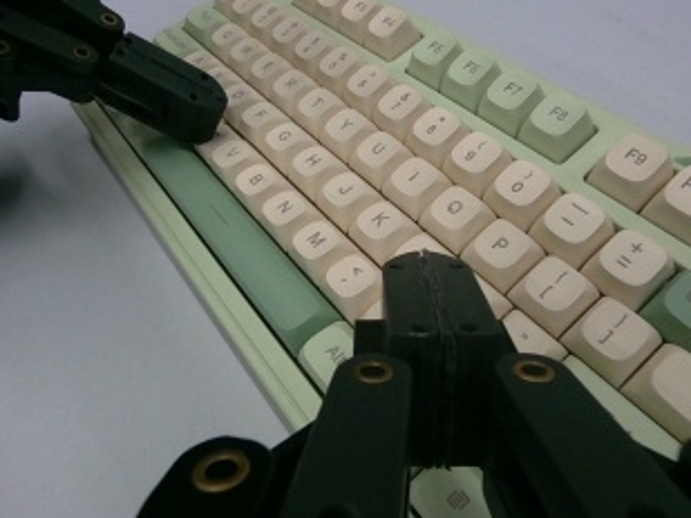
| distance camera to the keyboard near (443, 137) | 16.1 cm |
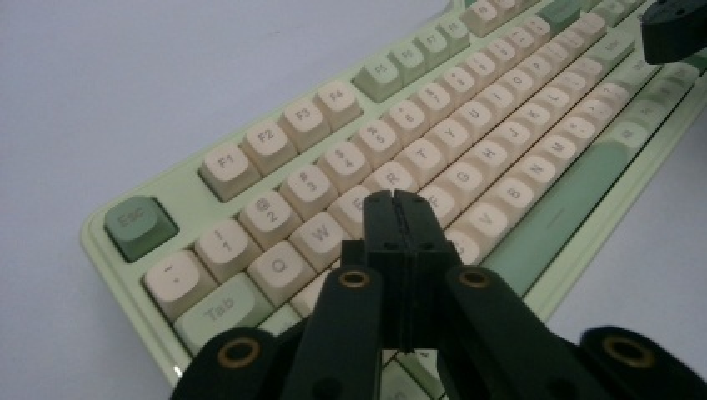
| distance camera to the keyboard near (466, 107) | 17.3 cm |
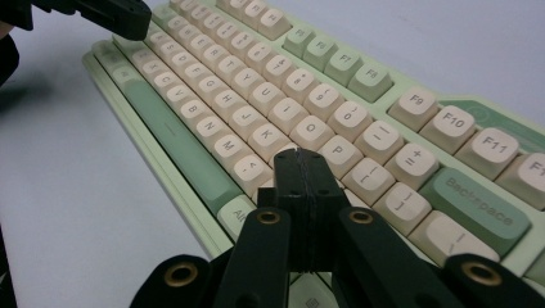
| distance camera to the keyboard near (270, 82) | 17.4 cm |
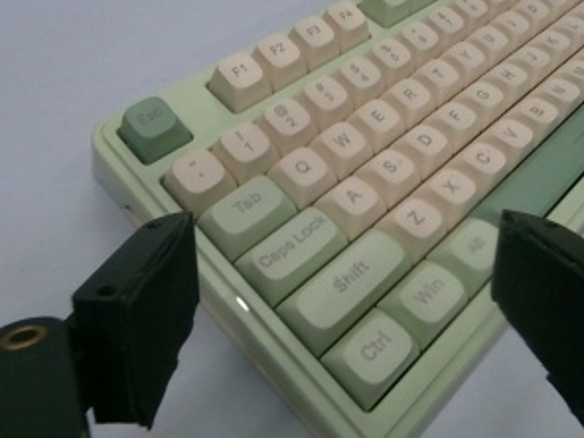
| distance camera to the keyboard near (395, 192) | 14.2 cm |
